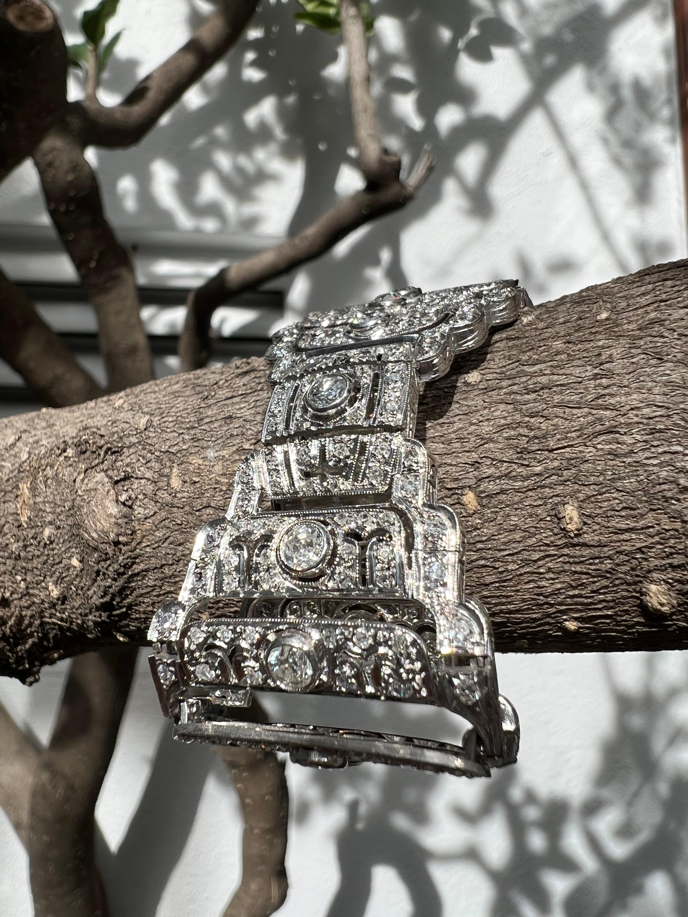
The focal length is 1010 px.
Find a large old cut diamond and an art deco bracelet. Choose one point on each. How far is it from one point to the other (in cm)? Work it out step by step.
Large old cut diamond: pixel (304, 547), depth ~ 10.0 cm
Art deco bracelet: pixel (343, 552), depth ~ 9.9 cm
Offset in the image plane ~ 0.4 cm
Depth offset = 10.0 - 9.9 = 0.1 cm
Total distance = sqrt(offset in the image plane**2 + depth offset**2) = sqrt(0.4**2 + 0.1**2) = 0.4 cm
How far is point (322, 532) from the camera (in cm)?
10.0
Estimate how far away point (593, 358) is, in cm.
10.0
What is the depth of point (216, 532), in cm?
10.3
